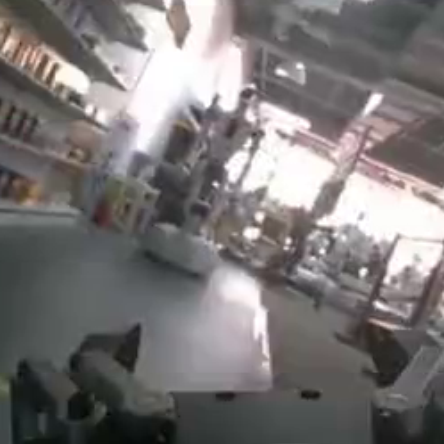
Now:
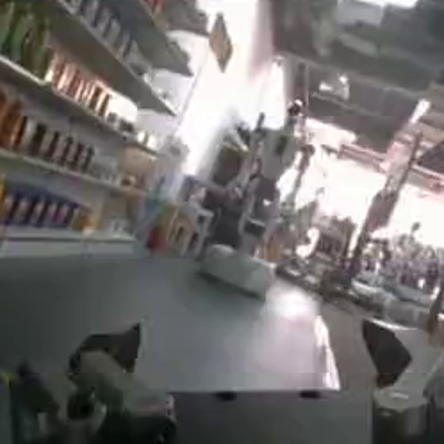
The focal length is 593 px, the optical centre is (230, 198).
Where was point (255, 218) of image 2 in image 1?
[203, 199]
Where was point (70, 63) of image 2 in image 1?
[16, 28]
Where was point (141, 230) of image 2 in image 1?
[86, 205]
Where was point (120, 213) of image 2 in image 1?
[64, 186]
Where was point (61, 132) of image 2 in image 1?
[4, 99]
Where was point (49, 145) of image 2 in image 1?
out of view
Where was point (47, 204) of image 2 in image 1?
out of view
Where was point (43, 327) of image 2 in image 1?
out of view
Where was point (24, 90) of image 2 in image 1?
out of view
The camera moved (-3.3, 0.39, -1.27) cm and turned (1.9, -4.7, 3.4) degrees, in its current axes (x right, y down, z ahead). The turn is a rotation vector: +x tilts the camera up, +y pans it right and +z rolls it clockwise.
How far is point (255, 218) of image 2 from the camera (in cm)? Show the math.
Match in image 1: (203, 199)
Lens distortion: small
Corrected for the turn = (203, 199) rotated by (-1.9, 4.7, -3.4) degrees = (252, 219)
Parallax in x = 252 - 255 = -3 px, too small to triangulate
Depth by eye ≈ 528.7 cm
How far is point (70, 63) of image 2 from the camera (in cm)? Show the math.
Match in image 1: (16, 28)
Lens distortion: small
Corrected for the turn = (16, 28) rotated by (-1.9, 4.7, -3.4) degrees = (62, 64)
Parallax in x = 62 - 70 = -8 px, too small to triangulate
Depth by eye ≈ 294.8 cm
